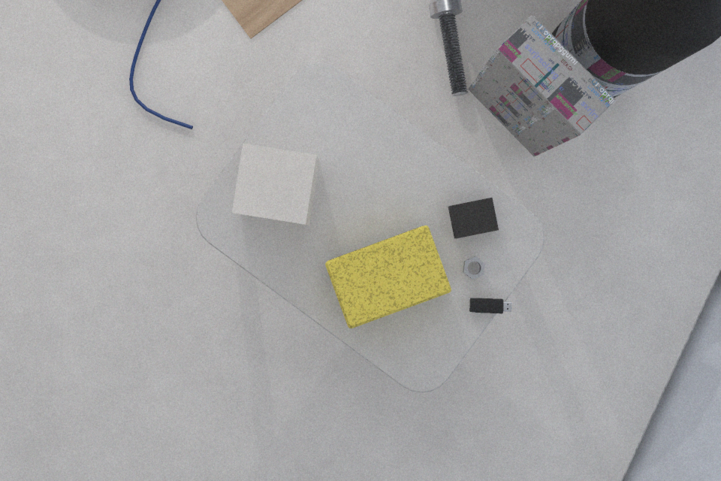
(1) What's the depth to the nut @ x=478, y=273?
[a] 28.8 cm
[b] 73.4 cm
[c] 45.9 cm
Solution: [b]
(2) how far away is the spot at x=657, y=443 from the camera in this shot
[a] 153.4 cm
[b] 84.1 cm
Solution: [b]
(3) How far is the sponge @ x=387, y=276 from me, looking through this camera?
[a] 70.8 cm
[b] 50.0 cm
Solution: [a]
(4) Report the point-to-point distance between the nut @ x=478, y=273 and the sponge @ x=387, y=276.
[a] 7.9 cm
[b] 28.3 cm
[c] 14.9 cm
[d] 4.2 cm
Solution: [a]
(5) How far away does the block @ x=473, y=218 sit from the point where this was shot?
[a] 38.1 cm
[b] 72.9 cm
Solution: [b]
